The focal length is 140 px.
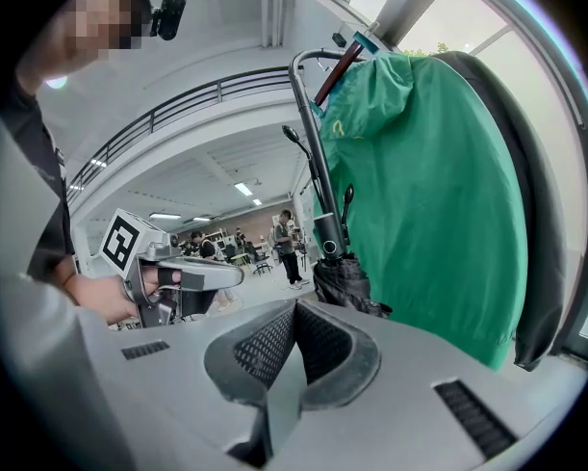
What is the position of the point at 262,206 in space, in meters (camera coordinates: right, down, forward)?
(-1.058, -0.955, 4.720)

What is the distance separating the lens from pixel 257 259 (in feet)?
14.671

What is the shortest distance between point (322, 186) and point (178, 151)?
7.459ft

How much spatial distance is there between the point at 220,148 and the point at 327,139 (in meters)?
2.474

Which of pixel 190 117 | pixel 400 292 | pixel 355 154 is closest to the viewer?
pixel 400 292

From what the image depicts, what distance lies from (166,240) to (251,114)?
212.9cm

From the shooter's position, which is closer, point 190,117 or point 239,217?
point 190,117

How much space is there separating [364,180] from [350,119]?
0.141m

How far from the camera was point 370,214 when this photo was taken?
1.059 ft

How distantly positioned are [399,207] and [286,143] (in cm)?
289.3

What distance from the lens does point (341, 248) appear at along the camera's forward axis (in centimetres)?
21.8

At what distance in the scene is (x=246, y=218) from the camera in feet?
15.421

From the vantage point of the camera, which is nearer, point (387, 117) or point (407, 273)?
point (387, 117)

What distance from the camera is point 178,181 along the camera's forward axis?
2.478 metres

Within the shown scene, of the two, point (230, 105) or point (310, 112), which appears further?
point (230, 105)

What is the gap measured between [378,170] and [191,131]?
232.1cm

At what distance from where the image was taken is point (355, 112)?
216 millimetres

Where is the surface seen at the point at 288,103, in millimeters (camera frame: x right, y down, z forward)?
(-98, -1811, 1577)

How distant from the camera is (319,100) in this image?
30.9 cm

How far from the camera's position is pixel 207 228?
15.128 ft

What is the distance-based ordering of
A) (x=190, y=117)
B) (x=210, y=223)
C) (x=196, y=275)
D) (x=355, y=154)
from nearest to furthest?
(x=196, y=275)
(x=355, y=154)
(x=190, y=117)
(x=210, y=223)

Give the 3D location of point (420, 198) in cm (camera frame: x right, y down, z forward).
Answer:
(21.0, -6.0, 19.0)

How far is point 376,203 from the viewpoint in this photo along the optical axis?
296 millimetres
